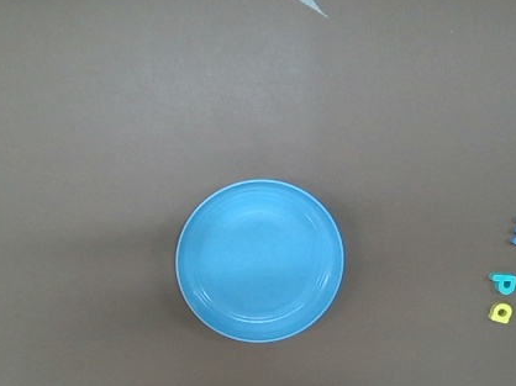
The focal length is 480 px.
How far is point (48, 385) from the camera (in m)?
0.608
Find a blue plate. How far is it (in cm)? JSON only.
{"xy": [261, 252], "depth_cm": 57.8}
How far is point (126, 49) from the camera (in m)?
0.540
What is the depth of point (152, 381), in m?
0.610
